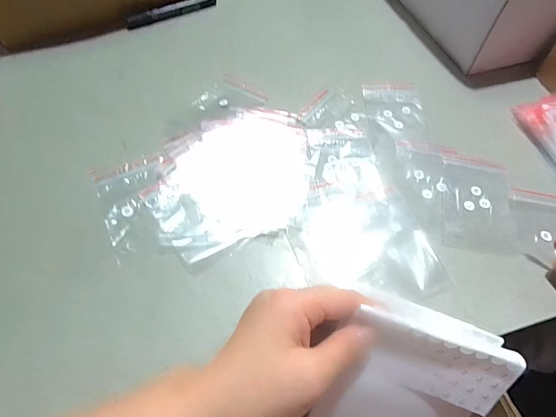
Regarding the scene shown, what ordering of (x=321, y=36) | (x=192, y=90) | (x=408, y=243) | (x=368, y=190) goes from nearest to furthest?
1. (x=408, y=243)
2. (x=368, y=190)
3. (x=192, y=90)
4. (x=321, y=36)

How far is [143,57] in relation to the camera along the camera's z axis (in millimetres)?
443

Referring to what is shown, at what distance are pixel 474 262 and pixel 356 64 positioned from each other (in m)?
0.284

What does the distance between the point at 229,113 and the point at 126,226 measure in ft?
0.544

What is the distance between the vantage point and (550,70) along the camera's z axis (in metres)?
0.410

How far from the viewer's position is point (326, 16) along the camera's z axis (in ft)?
1.577

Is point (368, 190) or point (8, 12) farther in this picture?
point (8, 12)

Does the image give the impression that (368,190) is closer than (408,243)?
No

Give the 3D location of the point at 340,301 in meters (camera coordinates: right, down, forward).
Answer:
(0.042, 0.063, 0.227)

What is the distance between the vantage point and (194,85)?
41.5 cm

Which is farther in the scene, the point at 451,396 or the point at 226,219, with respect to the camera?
the point at 226,219

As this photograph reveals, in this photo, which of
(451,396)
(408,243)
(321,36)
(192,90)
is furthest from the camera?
(321,36)

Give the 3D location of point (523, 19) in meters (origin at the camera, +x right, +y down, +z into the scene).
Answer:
(0.290, -0.223, 0.393)

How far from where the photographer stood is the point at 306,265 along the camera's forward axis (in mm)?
302

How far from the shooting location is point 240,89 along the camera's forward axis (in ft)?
1.373

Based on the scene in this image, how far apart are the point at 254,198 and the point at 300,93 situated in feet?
0.530

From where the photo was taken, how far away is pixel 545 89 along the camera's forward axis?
0.421 m

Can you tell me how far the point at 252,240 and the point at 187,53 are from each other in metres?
0.282

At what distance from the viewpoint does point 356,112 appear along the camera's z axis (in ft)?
1.313

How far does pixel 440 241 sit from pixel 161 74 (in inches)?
14.60

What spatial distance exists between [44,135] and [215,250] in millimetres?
225

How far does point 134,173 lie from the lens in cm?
35.4

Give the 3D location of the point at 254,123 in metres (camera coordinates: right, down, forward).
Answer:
(-0.026, -0.095, 0.378)
